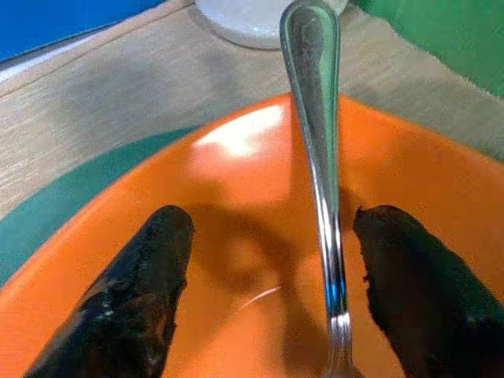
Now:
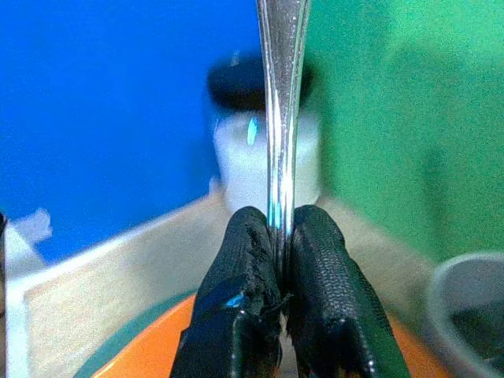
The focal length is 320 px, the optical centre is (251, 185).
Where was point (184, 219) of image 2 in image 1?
[130, 42]
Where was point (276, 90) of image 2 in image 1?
moved
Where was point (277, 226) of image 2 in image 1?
moved
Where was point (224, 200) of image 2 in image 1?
[194, 14]
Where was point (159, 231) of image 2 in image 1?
[89, 61]
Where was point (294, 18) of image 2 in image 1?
moved
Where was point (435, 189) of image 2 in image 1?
out of view
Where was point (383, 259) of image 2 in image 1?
[445, 108]
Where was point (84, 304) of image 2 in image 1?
out of view
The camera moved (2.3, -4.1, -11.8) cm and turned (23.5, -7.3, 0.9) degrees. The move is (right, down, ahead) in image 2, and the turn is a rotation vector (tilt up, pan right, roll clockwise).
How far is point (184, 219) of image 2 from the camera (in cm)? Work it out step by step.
Same point in image 1: (130, 42)
Lens distortion: small
Without the rotation = (130, 42) rotated by (-23.5, 7.3, -0.9) degrees = (182, 186)
Disparity in y = 186 − 219 = -33 px
Pixels from centre = 186 − 185 = 1 px
Depth = (focal length × move down − pixels from centre × move ahead) / disparity = (320 × (-4.1) − 1 × (-11.8)) / (-33) = (-1312 − (-11.8)) / (-33) = -1300.2 / (-33) = 39.4 cm
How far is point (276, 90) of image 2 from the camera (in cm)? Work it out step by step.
Same point in image 1: it moved, so can't triangulate
Depth ≈ 8.9 cm
